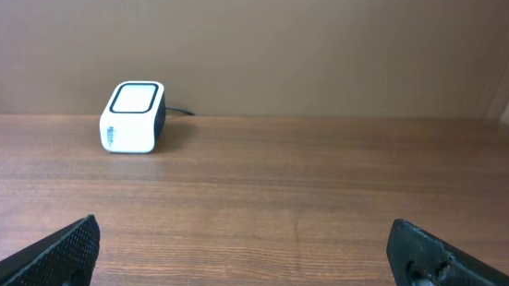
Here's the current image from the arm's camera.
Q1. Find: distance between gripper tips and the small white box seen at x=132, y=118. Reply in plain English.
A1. It's 429 mm.

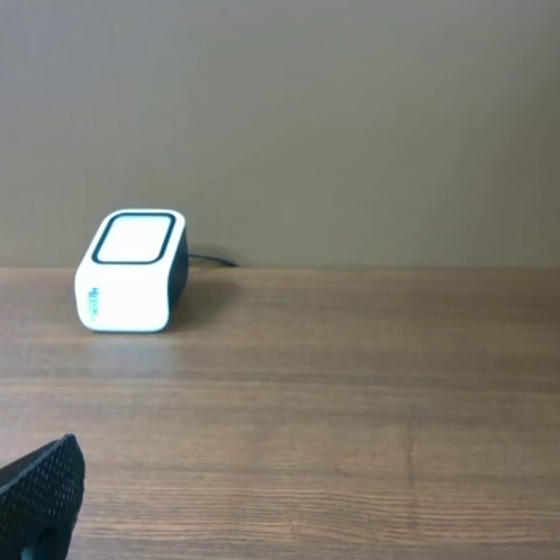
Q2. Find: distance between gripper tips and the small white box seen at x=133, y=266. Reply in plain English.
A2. It's 436 mm.

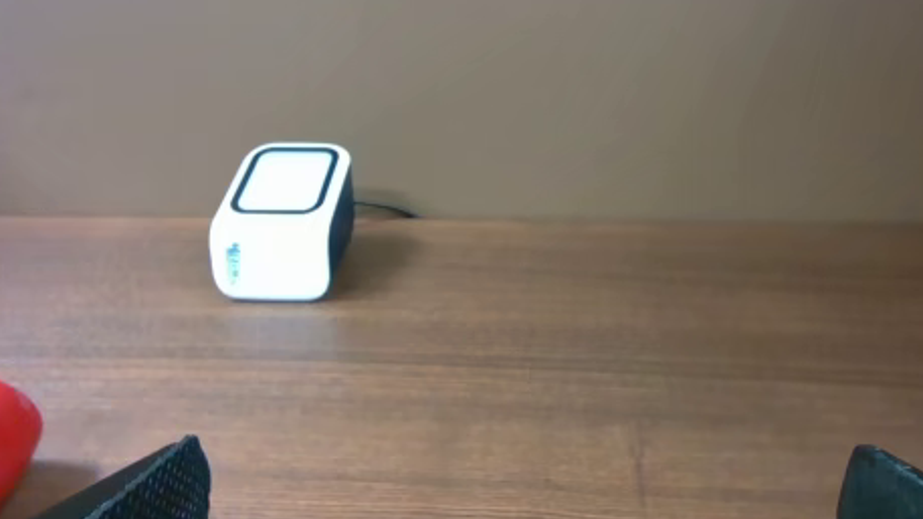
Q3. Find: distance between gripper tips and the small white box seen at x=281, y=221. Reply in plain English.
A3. It's 432 mm.

